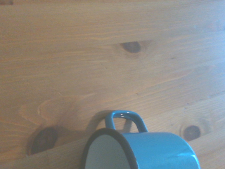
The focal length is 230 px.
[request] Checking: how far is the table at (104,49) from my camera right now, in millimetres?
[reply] 257
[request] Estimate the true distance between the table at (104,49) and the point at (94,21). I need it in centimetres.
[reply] 3.1
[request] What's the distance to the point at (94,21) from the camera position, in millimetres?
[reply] 253
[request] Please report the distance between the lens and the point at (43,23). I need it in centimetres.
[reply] 22.7
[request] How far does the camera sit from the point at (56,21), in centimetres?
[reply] 23.3
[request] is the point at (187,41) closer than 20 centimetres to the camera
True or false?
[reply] false
